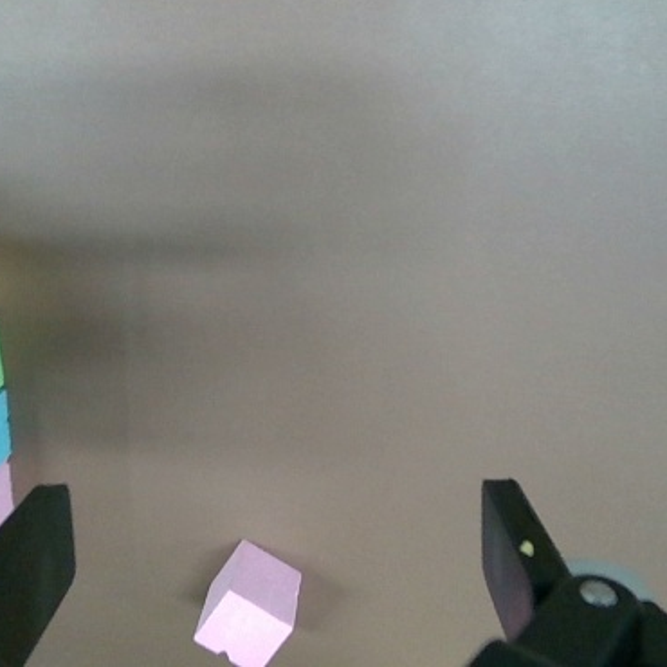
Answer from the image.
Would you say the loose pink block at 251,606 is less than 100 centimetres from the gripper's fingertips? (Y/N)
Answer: Y
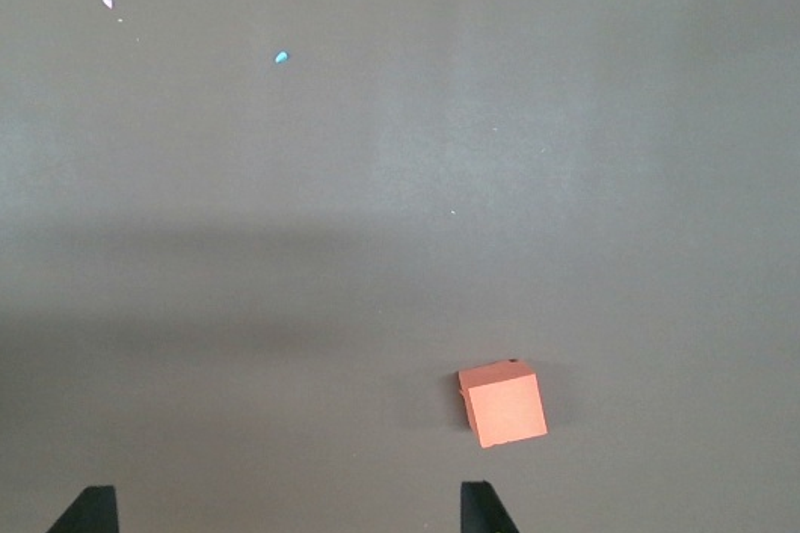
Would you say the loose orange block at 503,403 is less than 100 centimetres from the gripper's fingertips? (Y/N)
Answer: Y
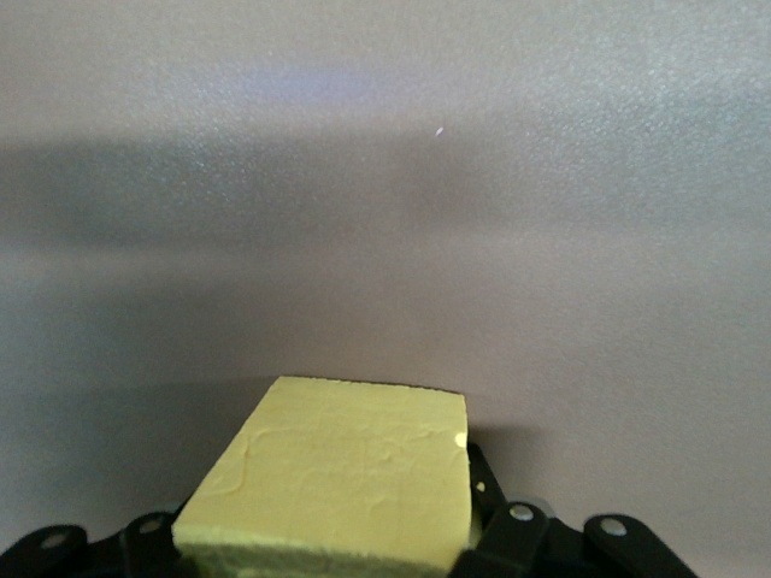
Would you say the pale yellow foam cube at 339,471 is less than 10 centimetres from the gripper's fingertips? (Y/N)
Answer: Y
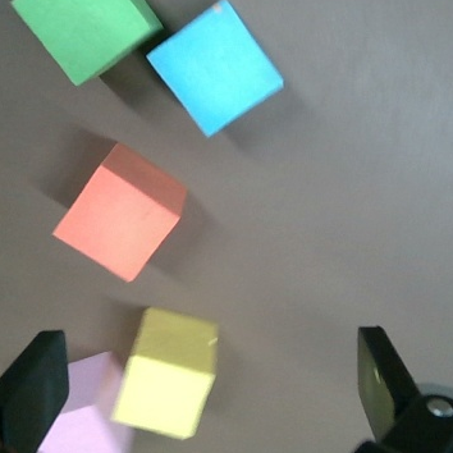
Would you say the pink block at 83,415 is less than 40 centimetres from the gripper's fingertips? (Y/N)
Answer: Y
